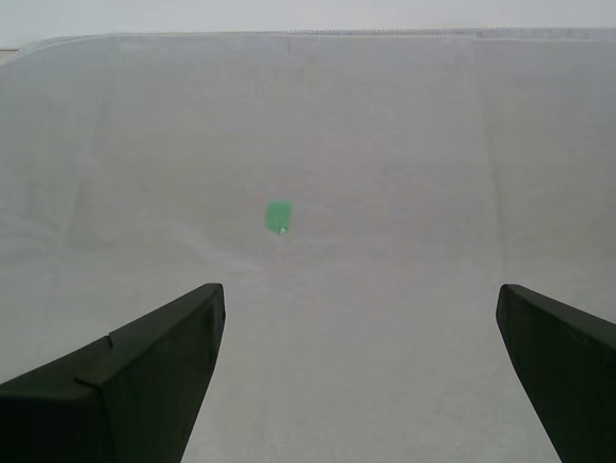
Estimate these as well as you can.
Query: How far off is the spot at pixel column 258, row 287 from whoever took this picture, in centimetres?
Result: about 31.3 cm
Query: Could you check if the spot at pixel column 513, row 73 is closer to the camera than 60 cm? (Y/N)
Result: Y
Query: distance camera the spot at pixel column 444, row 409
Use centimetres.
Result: about 27.1 cm
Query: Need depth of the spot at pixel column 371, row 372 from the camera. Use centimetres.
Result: about 28.3 cm
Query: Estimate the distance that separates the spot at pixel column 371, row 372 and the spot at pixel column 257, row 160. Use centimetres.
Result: about 19.5 cm
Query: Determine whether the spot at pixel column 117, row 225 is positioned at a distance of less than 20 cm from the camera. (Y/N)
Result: N
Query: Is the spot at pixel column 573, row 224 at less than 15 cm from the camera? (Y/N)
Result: N
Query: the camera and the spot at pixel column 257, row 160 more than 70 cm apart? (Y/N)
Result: N
